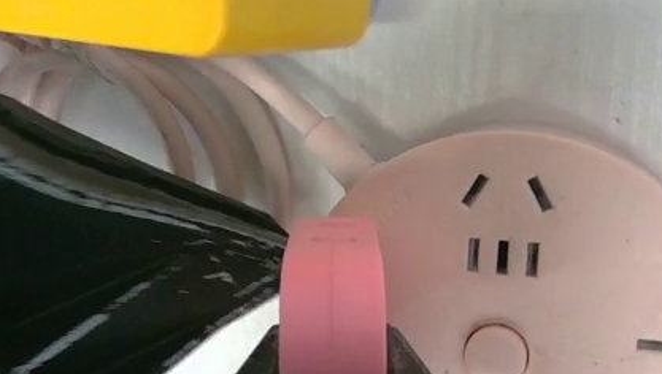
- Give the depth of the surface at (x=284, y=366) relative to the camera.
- 10.4 centimeters
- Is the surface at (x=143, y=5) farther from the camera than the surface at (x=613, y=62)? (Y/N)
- N
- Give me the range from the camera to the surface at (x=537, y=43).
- 16.6 centimeters
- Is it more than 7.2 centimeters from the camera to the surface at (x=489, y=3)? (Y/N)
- Y
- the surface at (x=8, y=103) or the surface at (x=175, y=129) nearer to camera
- the surface at (x=8, y=103)
